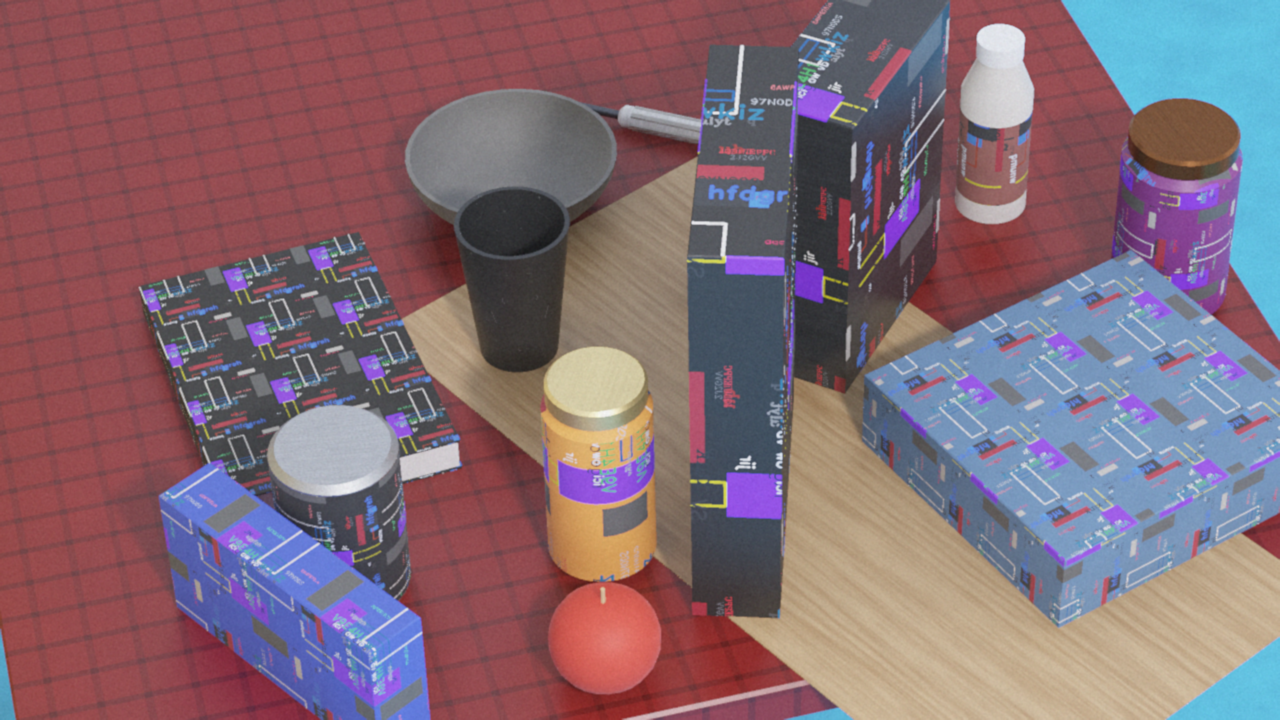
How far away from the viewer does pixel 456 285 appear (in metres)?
2.083

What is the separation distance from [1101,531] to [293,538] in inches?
17.94

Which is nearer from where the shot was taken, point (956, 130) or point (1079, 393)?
point (1079, 393)

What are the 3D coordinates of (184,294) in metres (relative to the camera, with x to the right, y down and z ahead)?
(-0.290, -0.042, 2.047)

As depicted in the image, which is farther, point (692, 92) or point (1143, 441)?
point (692, 92)

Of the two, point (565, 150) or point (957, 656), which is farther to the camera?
point (565, 150)

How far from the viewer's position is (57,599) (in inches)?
73.96

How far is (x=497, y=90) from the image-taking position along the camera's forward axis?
7.123 feet

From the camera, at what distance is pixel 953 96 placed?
2.224 m

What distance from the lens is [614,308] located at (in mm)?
2062

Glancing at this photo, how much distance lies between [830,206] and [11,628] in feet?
1.767

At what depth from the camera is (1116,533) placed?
182.1 centimetres

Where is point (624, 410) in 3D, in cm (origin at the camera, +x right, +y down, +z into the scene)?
(-0.9, 2.8, 179.1)

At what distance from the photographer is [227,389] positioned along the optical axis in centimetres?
197.9

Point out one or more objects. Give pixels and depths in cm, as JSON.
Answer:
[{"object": "box", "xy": [742, 329], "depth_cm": 170.8}, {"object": "can", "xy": [345, 489], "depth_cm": 178.7}]

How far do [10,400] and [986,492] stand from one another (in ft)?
2.020

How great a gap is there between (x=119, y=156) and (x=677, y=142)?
0.381 metres

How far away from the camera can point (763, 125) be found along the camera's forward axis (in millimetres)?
1759
